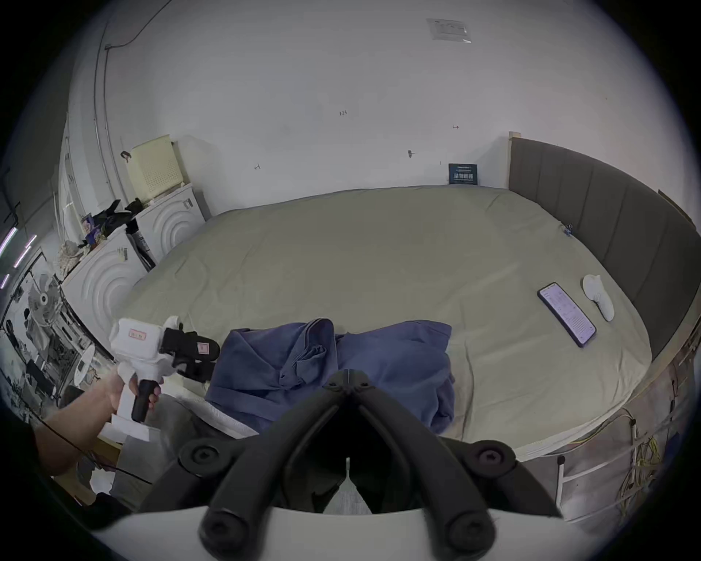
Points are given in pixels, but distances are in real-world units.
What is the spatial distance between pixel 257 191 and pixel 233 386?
138.3 cm

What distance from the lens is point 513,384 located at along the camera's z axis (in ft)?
0.730

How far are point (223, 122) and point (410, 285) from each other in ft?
5.166

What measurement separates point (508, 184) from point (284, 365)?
132.8cm

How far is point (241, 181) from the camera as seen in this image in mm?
1253

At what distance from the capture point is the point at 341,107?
875 millimetres

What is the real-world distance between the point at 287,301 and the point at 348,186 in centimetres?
96.1

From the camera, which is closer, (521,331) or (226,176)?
(521,331)

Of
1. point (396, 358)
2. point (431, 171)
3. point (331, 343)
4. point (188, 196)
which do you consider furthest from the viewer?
point (188, 196)

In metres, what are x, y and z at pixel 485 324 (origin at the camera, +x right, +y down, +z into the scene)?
(0.240, 0.077, 0.315)

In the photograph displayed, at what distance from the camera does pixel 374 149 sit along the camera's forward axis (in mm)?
1009

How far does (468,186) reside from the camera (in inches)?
36.98

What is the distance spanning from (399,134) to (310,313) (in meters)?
1.064

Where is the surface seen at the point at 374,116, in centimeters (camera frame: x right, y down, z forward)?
(13.0, -88.5, 88.7)

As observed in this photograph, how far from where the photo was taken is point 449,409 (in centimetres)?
20.7

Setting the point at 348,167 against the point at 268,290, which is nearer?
the point at 268,290

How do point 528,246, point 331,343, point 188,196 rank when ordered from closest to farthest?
point 331,343, point 528,246, point 188,196

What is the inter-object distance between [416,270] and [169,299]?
2.637 feet

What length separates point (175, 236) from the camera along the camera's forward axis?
3.624ft

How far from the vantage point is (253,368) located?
28.1 centimetres

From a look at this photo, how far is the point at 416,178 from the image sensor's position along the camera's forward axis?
1066 mm

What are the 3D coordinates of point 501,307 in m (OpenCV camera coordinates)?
(0.291, 0.052, 0.332)

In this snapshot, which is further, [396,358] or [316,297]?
[316,297]
